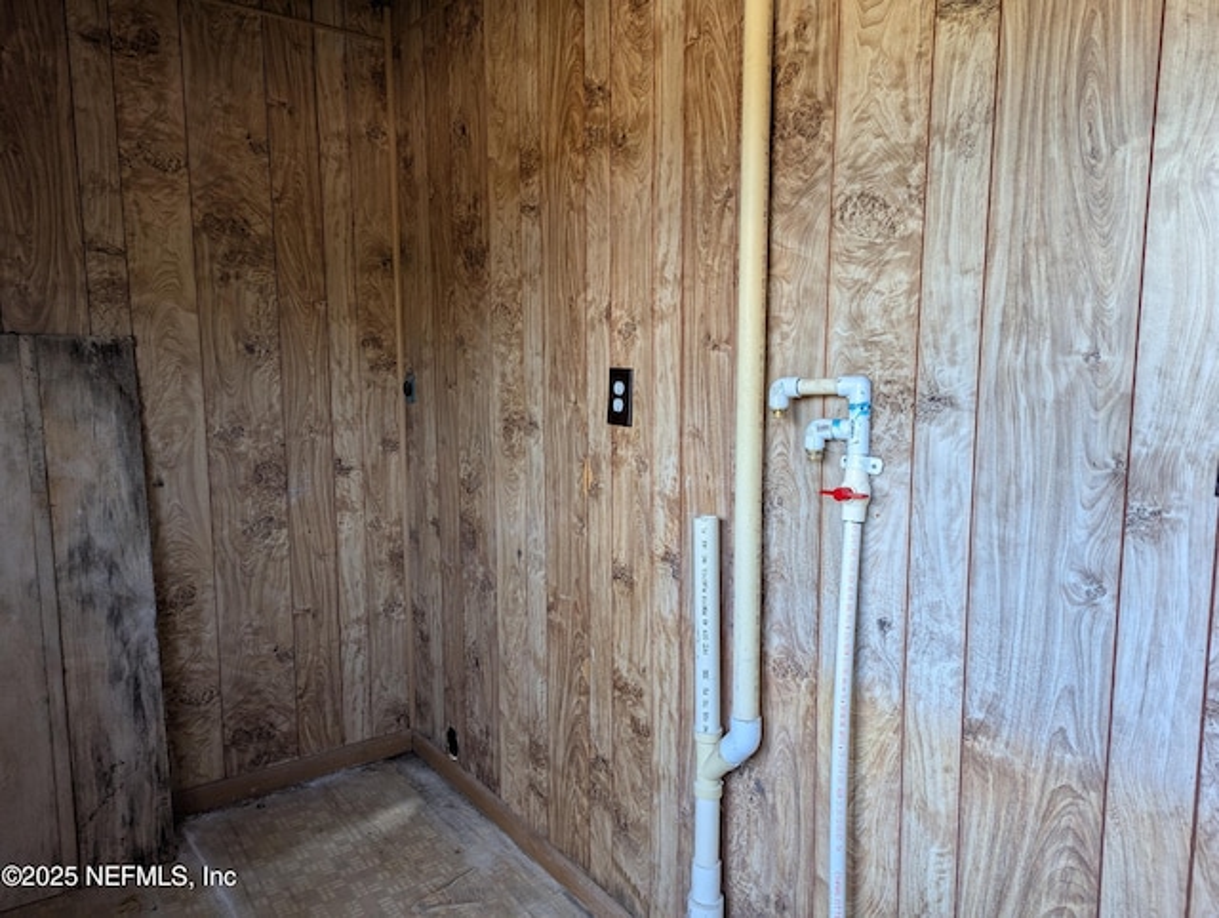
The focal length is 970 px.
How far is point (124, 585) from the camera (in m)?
2.412
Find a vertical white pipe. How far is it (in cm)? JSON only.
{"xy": [707, 625], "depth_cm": 182.2}
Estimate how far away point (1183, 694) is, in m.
1.348
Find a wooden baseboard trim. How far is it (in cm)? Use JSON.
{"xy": [286, 774], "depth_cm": 276.0}
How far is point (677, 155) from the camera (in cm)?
186.2
